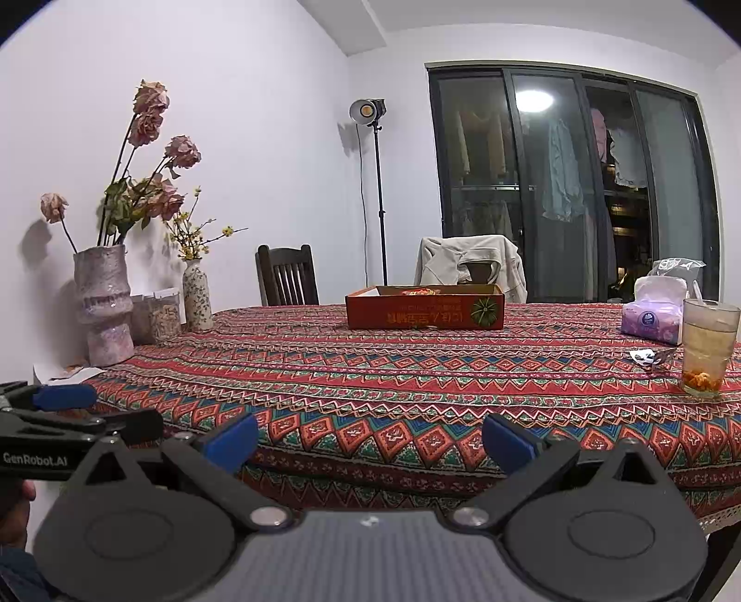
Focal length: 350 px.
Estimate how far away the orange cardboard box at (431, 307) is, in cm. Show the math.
True size ~ 31.8 cm
Opposite edges: (346, 307), (504, 307)
Apparent size = 504 - 346 = 158 px
Distance = focal length * true size / apparent size = 350 * 31.8 / 158 = 70.4 cm
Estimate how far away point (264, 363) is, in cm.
51.4
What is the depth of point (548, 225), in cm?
226.9
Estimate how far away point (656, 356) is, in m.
0.377
